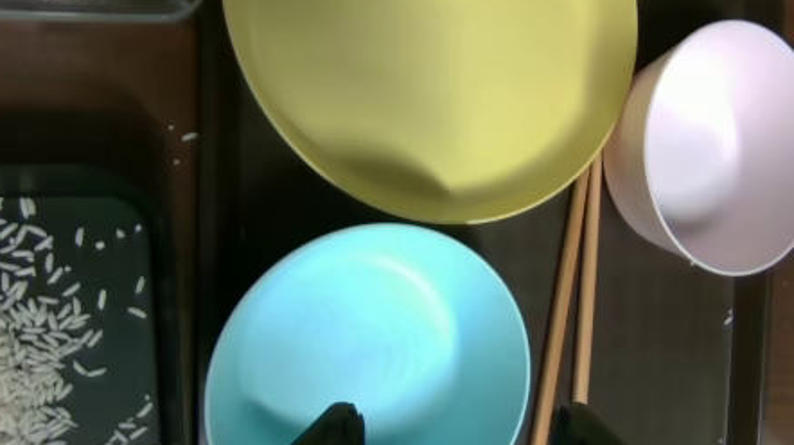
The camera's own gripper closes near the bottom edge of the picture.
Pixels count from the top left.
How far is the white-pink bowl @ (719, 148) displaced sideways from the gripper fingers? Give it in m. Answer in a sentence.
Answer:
The lateral offset of the white-pink bowl @ (719, 148) from the gripper fingertips is 0.147 m right.
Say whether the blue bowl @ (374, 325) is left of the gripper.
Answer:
yes
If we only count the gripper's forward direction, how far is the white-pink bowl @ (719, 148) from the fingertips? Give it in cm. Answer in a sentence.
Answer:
Looking down the gripper's axis, the fingertips are behind the white-pink bowl @ (719, 148) by 23.6 cm.
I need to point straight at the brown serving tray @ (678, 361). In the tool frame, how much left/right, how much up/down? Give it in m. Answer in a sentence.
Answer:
The in-plane displacement from the gripper axis to the brown serving tray @ (678, 361) amounts to 0.126 m right and 0.138 m down.
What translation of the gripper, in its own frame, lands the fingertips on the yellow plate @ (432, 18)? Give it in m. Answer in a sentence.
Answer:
Using the gripper's own axes, the move from the fingertips to the yellow plate @ (432, 18) is 0.009 m left, 0.042 m up and 0.201 m forward.
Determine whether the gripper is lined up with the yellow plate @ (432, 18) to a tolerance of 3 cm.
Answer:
no
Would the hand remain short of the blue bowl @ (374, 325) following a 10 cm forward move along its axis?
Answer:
yes
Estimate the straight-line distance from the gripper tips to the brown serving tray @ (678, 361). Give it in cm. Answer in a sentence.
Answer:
From the end effector fingertips to the brown serving tray @ (678, 361) it is 26.6 cm.
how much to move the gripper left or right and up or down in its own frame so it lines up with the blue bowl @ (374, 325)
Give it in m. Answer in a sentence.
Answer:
To center the blue bowl @ (374, 325) on the tool axis, the gripper moves 0.033 m left and 0.076 m down.
